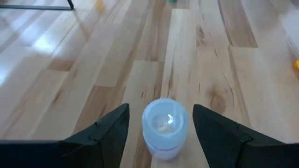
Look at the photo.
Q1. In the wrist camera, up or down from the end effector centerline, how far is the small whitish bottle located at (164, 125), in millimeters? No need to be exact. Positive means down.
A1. +5

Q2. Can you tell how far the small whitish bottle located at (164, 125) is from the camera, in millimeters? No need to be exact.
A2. 101

